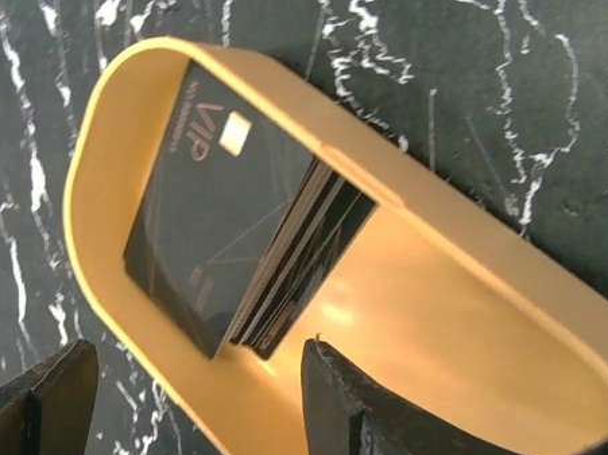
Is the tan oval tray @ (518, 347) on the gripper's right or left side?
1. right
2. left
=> 1
